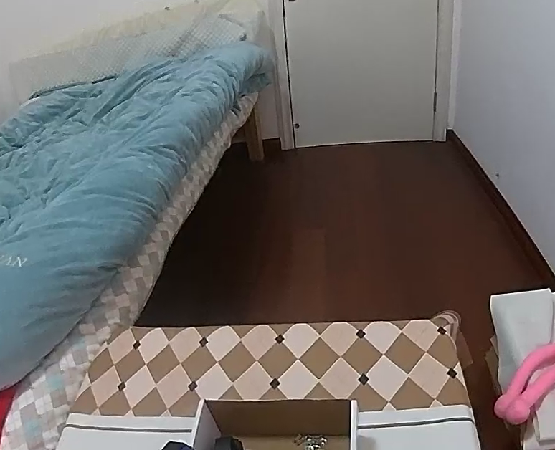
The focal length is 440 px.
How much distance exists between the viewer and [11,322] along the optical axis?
0.590m

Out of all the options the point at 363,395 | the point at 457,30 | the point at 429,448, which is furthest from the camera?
the point at 457,30

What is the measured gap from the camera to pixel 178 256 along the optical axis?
5.766 feet

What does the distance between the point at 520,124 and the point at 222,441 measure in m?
1.480

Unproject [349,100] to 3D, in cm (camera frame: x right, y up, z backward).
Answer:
(36.9, 70.2, -238.6)

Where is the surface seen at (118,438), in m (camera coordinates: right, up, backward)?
(-0.234, -0.275, -0.533)

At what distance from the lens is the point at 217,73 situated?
1645 mm

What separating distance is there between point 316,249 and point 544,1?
1202mm

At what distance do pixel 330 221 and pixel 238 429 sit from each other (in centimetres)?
135.0

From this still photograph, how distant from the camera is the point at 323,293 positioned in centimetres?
142.1

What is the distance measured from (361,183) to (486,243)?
27.76 inches

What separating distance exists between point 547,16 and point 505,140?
24.03 inches

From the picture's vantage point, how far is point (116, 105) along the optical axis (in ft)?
5.971

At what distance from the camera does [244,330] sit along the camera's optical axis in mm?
673

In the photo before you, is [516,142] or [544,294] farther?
[516,142]

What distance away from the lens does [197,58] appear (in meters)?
1.925

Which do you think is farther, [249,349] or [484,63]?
[484,63]

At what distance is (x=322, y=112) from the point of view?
2.441m

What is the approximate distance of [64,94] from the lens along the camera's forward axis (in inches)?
79.23

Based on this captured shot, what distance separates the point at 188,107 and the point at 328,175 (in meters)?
1.026

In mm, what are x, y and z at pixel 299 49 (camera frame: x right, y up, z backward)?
(72, 949, -2251)

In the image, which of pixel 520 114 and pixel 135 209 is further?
pixel 520 114

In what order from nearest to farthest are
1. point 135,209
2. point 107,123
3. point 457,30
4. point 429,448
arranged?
point 429,448 → point 135,209 → point 107,123 → point 457,30
